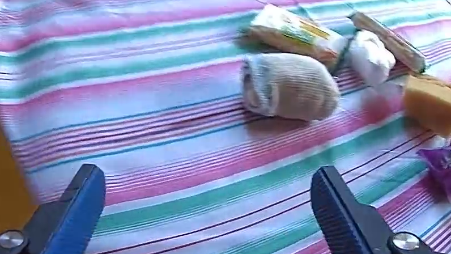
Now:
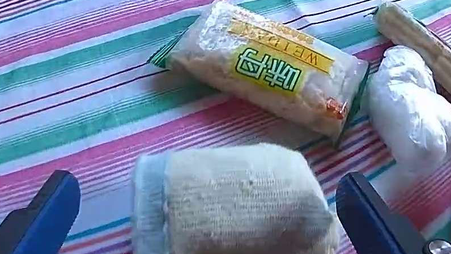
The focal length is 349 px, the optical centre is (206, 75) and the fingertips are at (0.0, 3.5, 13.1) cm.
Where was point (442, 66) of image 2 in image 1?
[389, 42]
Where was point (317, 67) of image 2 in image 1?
[322, 36]
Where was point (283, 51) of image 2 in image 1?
[305, 28]
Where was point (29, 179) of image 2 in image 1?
[178, 77]
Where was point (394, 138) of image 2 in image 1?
[361, 66]
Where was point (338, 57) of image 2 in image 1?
[332, 34]
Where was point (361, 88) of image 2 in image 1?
[345, 50]
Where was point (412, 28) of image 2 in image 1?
[373, 23]
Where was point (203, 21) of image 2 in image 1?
[263, 13]
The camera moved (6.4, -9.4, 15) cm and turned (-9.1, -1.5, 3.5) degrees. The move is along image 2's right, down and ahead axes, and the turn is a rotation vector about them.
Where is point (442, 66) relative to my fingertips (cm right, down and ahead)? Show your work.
In image 1: (389, 42)
Lens distortion: too large to triangulate
Depth ≈ 16.4 cm
Right of the camera ≈ 13.3 cm
Down from the camera ≈ -0.5 cm
From the fingertips = (right, down, depth) − fingertips = (13.3, -0.5, 16.4) − (0.0, 3.5, 13.1) = (13.3, -4.0, 3.3) cm
Is that point where the fingertips would close? no
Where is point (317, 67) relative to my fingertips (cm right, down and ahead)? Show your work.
In image 1: (322, 36)
Lens distortion: small
With the camera's turn undone = (322, 36) rotated by (9.1, 1.5, -3.5) degrees = (332, -30)
Disparity in y = -30 − 67 = -97 px
Pixels from centre = -30 − 75 = -105 px
Depth = (focal length × move down − pixels from centre × move ahead) ÷ disparity = (349 × (-9.4) − (-105) × 15) ÷ (-97) = (-3280.6 − (-1575)) ÷ (-97) = -1705.6 ÷ (-97) = 17.6 cm
Right of the camera ≈ 5.8 cm
Down from the camera ≈ -0.4 cm
From the fingertips = (right, down, depth) − fingertips = (5.8, -0.4, 17.6) − (0.0, 3.5, 13.1) = (5.8, -3.9, 4.5) cm
Is that point where the fingertips would close? no
